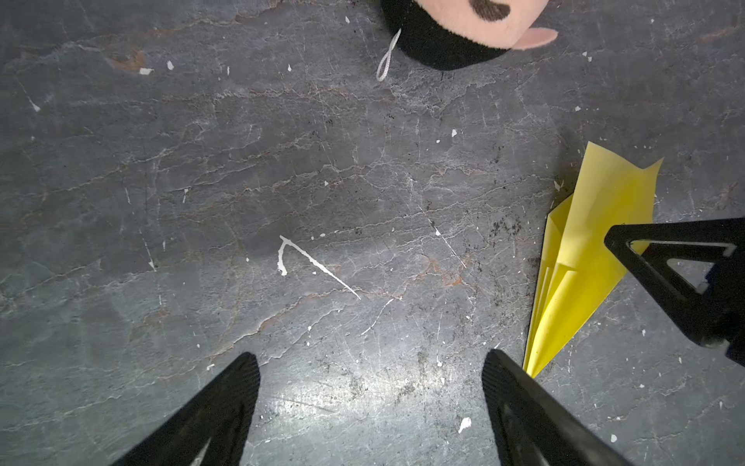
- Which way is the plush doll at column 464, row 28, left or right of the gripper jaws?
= right
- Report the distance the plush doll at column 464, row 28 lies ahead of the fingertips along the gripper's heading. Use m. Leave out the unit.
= 0.121
